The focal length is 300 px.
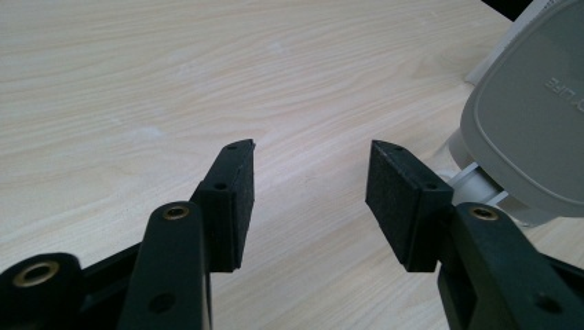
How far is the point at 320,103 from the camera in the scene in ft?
0.966

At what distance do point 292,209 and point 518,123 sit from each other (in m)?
0.146

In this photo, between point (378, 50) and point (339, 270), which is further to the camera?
point (378, 50)

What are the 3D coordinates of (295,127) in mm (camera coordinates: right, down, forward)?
(3, -35, 271)

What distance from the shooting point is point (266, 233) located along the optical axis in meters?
0.210

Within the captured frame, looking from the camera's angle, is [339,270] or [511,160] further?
[339,270]

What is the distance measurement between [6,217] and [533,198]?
0.293m

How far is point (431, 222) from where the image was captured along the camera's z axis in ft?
0.265

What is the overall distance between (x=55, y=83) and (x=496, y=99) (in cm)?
31.5

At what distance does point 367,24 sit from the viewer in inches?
15.73

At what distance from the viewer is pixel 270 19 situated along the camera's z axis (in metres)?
0.362

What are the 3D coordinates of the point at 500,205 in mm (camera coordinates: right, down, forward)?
(114, 22, 163)

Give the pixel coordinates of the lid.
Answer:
(530,124)

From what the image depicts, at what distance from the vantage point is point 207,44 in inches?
12.32

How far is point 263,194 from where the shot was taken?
227mm

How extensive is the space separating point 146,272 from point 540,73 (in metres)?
0.151

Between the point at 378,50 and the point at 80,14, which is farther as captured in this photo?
the point at 378,50

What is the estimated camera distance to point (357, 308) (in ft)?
0.634
